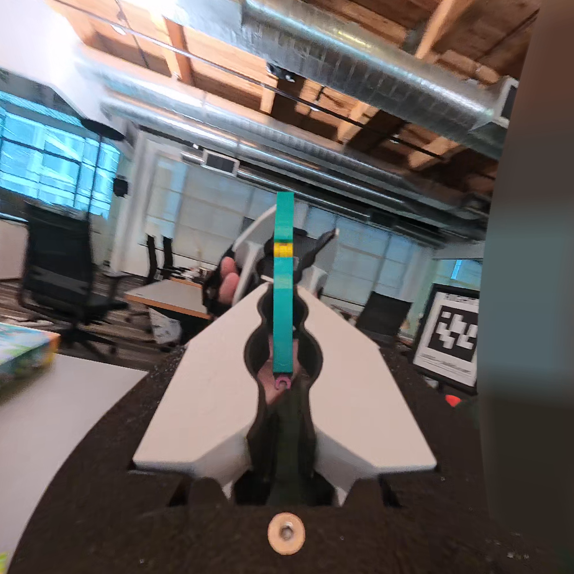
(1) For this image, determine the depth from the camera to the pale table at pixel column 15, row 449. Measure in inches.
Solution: 15
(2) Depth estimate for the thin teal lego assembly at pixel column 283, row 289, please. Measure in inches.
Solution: 5
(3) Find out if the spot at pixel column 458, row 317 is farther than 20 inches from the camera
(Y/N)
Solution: Y
